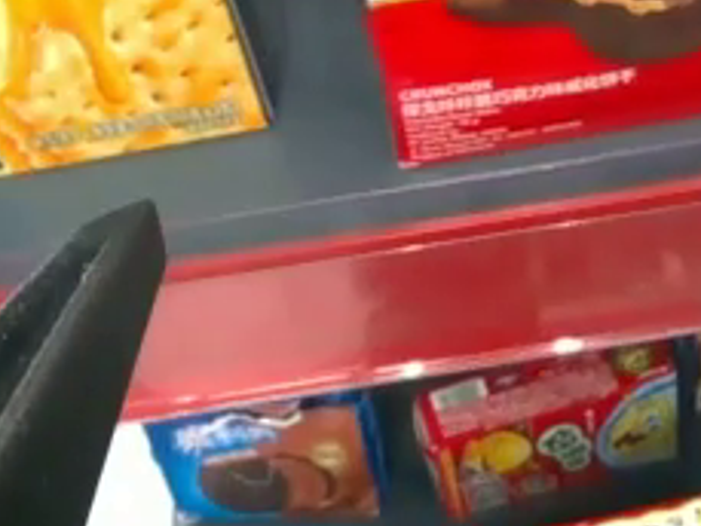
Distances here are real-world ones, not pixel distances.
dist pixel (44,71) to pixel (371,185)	8 cm
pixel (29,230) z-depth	25 cm
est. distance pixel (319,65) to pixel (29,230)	8 cm
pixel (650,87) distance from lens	23 cm
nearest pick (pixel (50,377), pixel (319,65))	pixel (50,377)
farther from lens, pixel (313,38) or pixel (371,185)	pixel (313,38)
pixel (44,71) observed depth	24 cm
